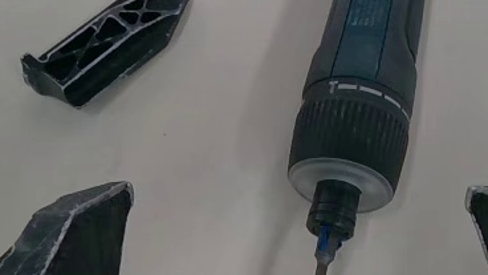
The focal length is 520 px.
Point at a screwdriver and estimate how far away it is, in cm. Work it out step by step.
Position in the image: (350, 133)
Edge pixels: (290, 149), (398, 175)
Span in pixels = √((398 − 290)² + (175 − 149)²) = 111 px
True span ≈ 3.4 cm
Distance = focal length × true span ÷ span in pixels = 520 × 3.4 ÷ 111 = 15.9 cm
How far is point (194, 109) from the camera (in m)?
0.183
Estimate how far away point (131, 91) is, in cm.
18.5
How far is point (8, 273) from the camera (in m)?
0.065
